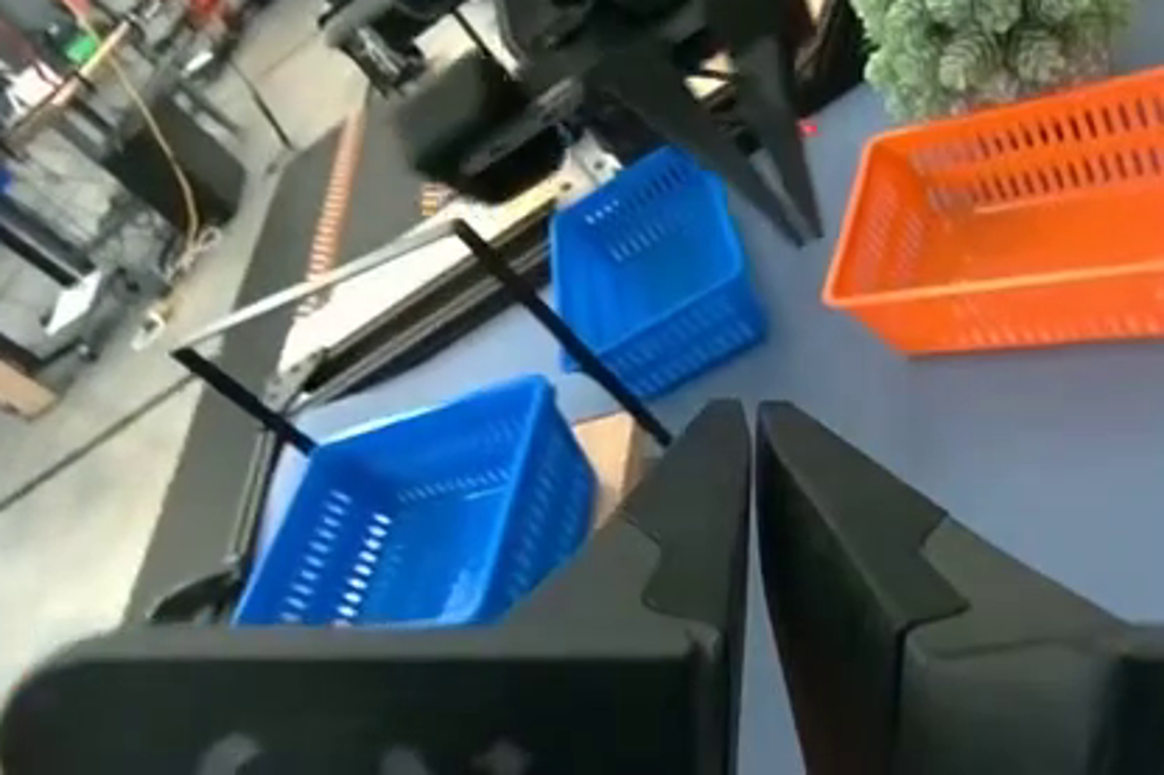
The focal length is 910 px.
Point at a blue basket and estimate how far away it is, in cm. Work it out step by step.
Position in the image: (440, 513)
Edges: (248, 587), (589, 470)
Size in pixels = √((589 - 248)² + (587 - 470)²) = 361 px
Real size ≈ 17.6 cm
Depth = focal length × real size / size in pixels = 910 × 17.6 / 361 = 44.4 cm
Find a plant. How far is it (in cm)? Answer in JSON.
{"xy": [991, 9], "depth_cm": 39.7}
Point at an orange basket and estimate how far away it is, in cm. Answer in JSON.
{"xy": [1025, 230], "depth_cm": 45.3}
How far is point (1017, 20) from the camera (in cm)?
39.8
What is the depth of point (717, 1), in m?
0.263
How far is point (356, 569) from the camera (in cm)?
47.4
